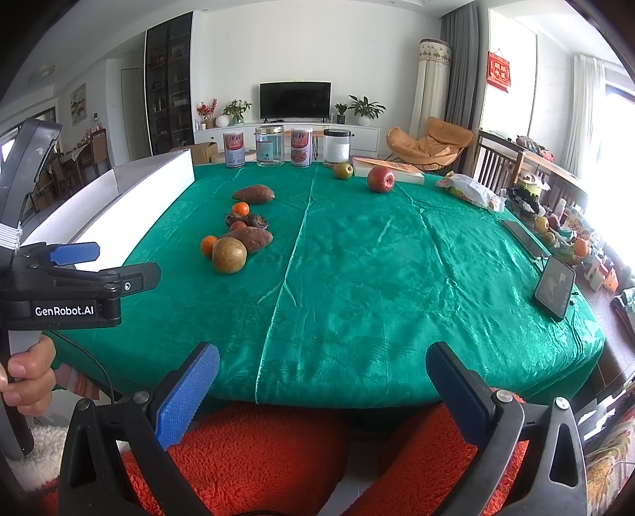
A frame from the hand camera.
Find the real distance, not the image one, between pixel (253, 127) and pixel (238, 195). [centimetres] Answer in a sentence. -> I get 269.5 cm.
What depth would a depth sensor at the camera report for pixel (247, 317)? [centimetres] Tell me briefly. -> Close to 26.2 cm.
Find the depth of pixel (472, 399). [centimetres] Tell me briefly. -> Looks like 6.4 cm.
What's the depth of pixel (253, 127) in this frame? [centimetres] Answer in a sentence. -> It's about 252.0 cm away.
Is pixel (485, 318) more in the foreground than pixel (238, 195)? Yes or no? -> Yes
Check whether the distance from the camera to pixel (418, 410) exceeds 30 cm. Yes or no? -> No
I'd like the distance from the camera to pixel (118, 306). [centimetres] Tell me briefly. -> Depth: 8.9 cm.
How far is pixel (247, 317) from pixel (418, 410)? [centimetres] Tell me briefly. -> Around 22.1 cm, point to point.
